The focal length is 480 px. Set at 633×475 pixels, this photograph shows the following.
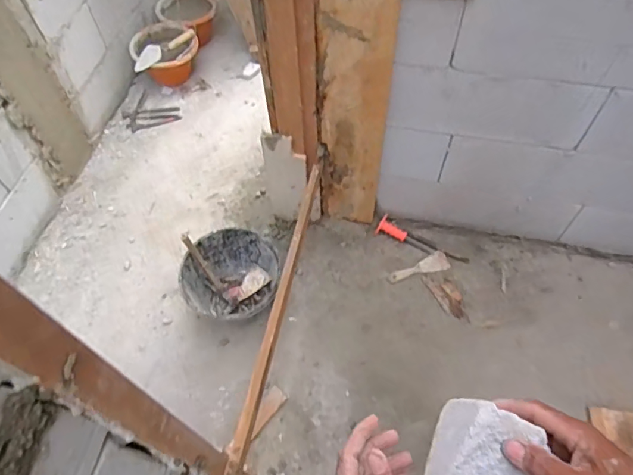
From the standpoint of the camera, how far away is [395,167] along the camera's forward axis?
1414mm

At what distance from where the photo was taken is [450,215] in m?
1.541

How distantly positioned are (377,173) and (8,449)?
1196 mm

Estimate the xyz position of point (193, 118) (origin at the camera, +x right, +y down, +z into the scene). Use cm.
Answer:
(-49.4, -47.6, 190.4)

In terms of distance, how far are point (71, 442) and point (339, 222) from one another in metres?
1.241

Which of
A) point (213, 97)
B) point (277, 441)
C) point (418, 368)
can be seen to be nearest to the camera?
point (277, 441)

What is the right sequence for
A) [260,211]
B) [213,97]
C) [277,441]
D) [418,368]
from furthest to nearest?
[213,97] > [260,211] > [418,368] > [277,441]

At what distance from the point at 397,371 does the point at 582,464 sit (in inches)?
40.10

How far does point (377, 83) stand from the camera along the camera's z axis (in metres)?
1.137

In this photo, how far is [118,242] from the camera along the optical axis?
1.574m

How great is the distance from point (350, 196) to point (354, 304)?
34.7 centimetres

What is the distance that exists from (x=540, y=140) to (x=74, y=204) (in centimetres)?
149.6

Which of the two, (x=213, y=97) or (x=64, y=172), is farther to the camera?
(x=213, y=97)

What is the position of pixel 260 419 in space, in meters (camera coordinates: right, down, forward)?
(-0.148, 0.481, 1.261)

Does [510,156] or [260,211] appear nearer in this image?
[510,156]

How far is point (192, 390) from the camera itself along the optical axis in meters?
1.355

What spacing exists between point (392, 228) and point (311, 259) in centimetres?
28.4

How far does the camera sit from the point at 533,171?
51.65 inches

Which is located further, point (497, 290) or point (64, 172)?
point (64, 172)

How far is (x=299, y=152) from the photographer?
132.1 cm

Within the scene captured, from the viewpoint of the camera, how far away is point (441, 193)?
1465 millimetres

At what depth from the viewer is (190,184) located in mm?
1727

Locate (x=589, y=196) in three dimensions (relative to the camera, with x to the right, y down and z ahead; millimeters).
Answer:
(772, -117, 1368)
